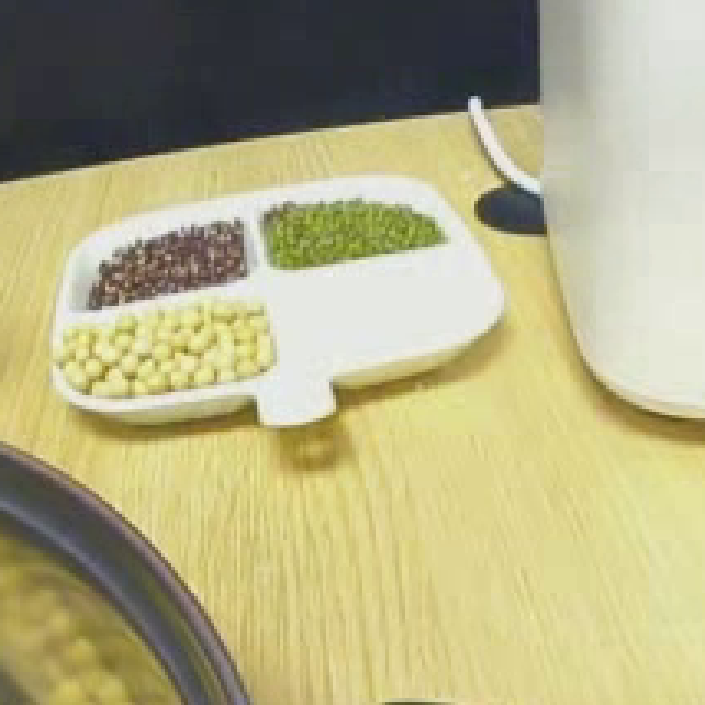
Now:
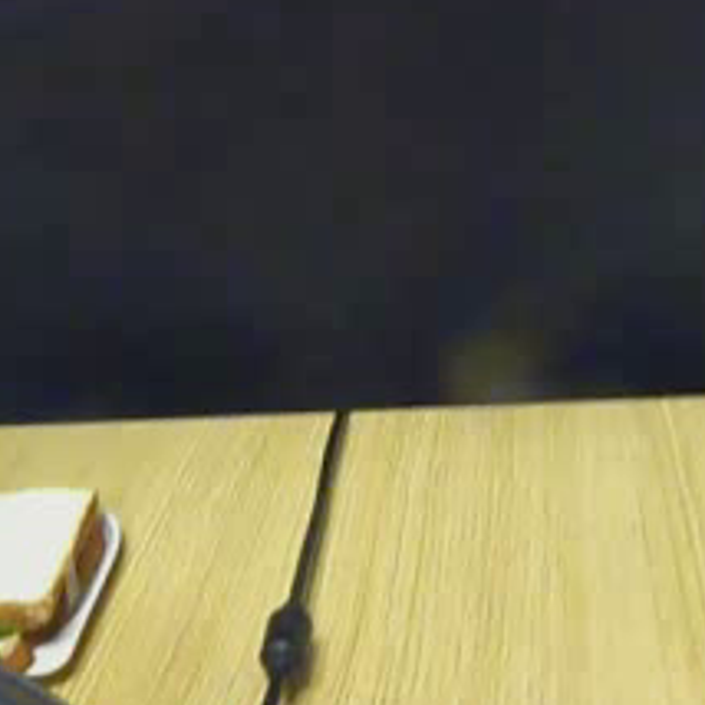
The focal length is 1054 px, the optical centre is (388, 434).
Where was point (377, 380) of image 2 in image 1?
out of view
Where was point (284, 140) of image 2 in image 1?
out of view
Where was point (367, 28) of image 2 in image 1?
out of view
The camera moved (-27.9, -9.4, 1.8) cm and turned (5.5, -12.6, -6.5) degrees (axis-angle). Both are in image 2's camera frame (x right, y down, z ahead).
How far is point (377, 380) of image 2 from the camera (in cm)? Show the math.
In image 1: out of view, so can't triangulate
Estimated depth ≈ 66.3 cm
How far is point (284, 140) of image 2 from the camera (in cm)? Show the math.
In image 1: out of view, so can't triangulate
Estimated depth ≈ 58.1 cm
